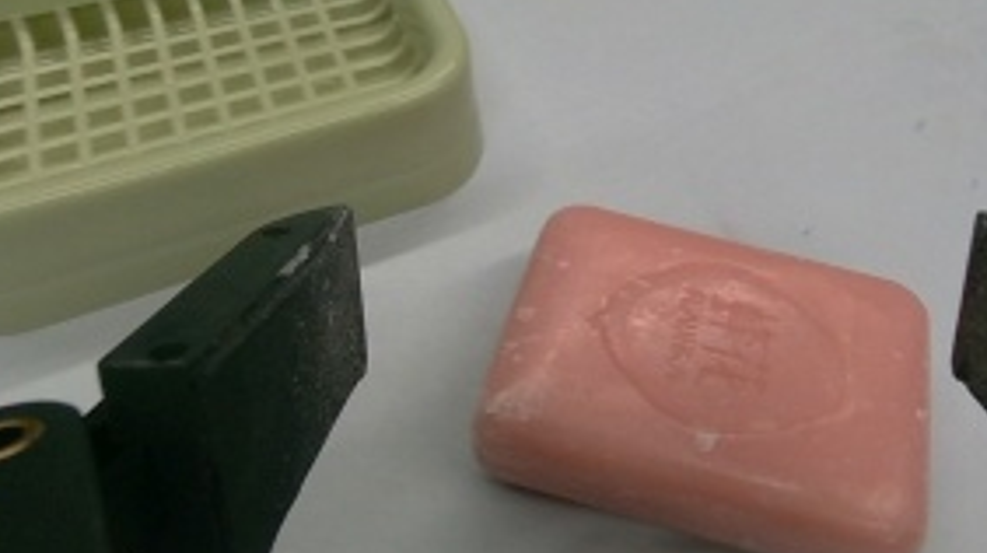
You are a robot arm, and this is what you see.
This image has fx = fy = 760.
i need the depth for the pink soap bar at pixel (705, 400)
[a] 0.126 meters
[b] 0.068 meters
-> [a]
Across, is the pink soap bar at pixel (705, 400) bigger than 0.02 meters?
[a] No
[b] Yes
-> [b]
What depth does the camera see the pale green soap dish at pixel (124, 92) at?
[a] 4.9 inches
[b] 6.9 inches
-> [b]
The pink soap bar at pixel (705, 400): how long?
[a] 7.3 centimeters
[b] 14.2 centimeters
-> [a]
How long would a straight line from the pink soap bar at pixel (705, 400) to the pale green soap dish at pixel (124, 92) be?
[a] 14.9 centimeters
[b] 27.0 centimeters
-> [a]
